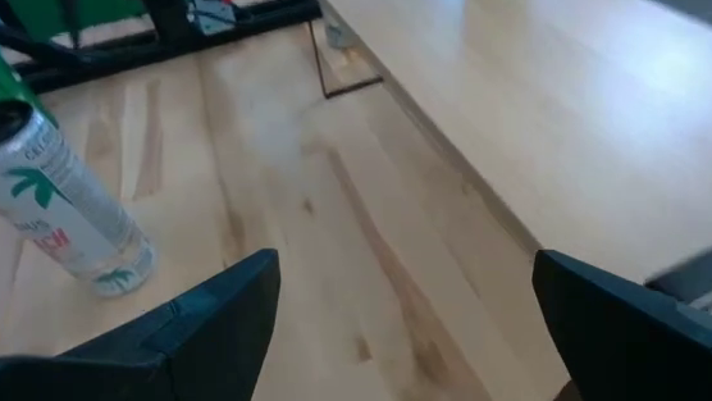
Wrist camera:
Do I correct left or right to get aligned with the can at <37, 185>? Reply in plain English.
Going by the photo, left.
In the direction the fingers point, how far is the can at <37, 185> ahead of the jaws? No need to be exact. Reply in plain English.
The can at <37, 185>: 0.13 metres.
